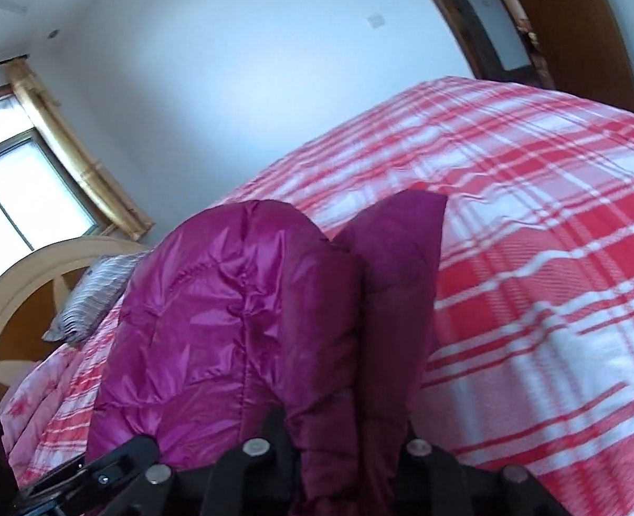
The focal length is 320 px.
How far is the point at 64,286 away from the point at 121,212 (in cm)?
91.3

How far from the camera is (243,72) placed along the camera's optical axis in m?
1.840

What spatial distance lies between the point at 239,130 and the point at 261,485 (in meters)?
2.207

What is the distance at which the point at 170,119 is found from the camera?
195.1cm

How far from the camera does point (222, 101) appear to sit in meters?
1.924

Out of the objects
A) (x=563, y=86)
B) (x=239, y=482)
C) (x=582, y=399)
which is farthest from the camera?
(x=563, y=86)

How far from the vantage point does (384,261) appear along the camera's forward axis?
4.03 inches

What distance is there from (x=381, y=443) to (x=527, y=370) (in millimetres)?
90

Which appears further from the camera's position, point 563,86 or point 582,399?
point 563,86

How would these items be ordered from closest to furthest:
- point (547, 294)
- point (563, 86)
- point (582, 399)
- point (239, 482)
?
1. point (239, 482)
2. point (582, 399)
3. point (547, 294)
4. point (563, 86)

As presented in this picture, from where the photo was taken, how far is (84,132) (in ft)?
6.224

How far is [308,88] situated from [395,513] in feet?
7.126

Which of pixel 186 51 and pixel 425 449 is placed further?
pixel 186 51

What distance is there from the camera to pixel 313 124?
78.63 inches

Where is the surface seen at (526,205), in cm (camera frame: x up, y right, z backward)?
(4.5, 15.5, -20.6)

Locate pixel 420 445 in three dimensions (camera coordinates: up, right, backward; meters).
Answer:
(-0.050, 0.028, -0.075)

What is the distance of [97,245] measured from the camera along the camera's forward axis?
5.479ft

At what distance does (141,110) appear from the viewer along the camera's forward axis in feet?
6.227

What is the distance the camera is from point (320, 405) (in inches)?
3.15

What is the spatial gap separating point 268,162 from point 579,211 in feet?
6.863

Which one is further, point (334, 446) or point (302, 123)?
point (302, 123)

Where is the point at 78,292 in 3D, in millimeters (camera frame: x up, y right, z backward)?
(-125, -1205, -1316)

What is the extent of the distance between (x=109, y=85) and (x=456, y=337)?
2626mm
